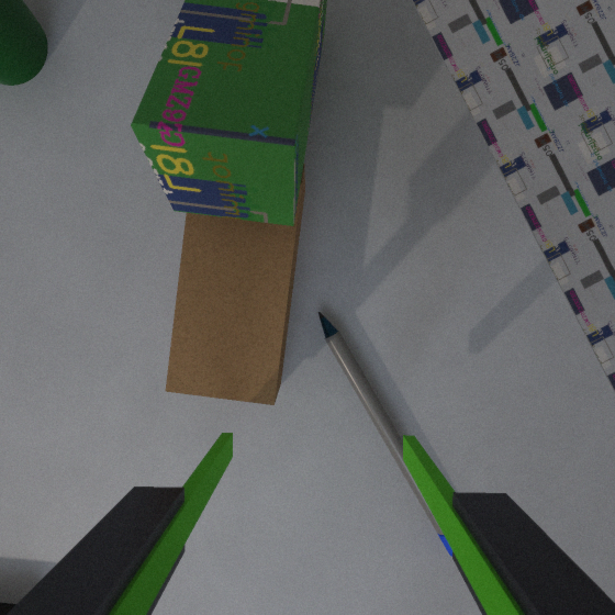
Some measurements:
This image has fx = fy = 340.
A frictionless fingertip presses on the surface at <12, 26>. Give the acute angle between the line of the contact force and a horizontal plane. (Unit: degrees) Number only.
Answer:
5
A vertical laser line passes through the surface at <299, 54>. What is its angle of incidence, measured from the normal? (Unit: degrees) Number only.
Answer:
23
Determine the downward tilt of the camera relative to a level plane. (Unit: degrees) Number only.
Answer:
89
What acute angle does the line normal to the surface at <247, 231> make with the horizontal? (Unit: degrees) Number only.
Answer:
90
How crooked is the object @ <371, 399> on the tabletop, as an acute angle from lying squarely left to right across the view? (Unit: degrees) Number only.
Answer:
60
